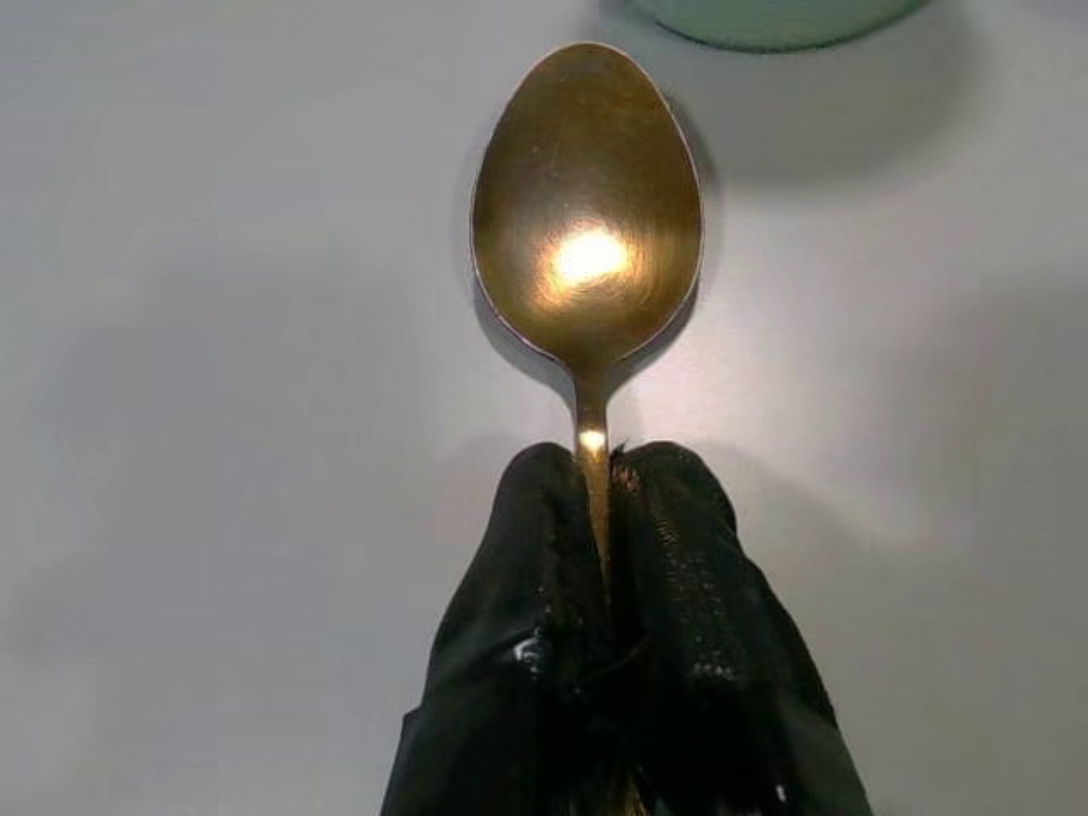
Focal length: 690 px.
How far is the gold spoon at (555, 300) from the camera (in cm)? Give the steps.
Real size ≈ 3.3 cm
Endpoints: (477, 277), (662, 333)
Size in pixels = √((662 - 477)² + (333 - 277)²) = 193 px
Depth = focal length × real size / size in pixels = 690 × 3.3 / 193 = 11.8 cm
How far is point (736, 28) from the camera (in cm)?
13.0
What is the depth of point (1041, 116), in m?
0.128
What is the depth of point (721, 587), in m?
0.068
